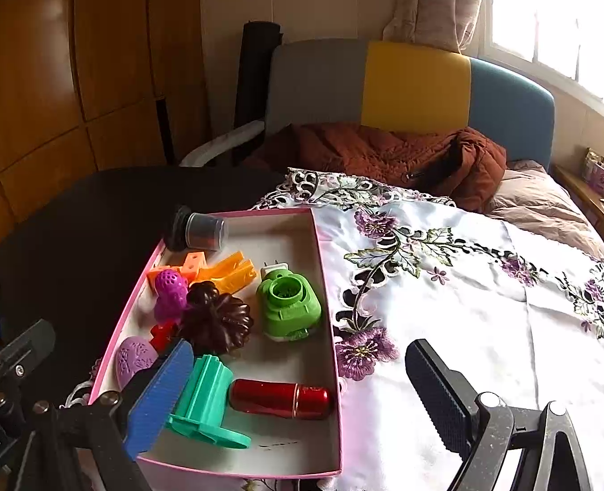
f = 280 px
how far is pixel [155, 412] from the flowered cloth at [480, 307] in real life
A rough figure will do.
Estimated: 31cm.
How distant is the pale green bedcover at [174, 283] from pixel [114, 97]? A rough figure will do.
I don't see any pale green bedcover in this image.
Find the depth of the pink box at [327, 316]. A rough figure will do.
About 21cm from the camera.
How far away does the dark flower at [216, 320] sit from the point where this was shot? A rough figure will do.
20cm, roughly.
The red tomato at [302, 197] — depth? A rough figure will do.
I'd need a view that shows the red tomato, and this one doesn't.
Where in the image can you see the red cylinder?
[280, 398]
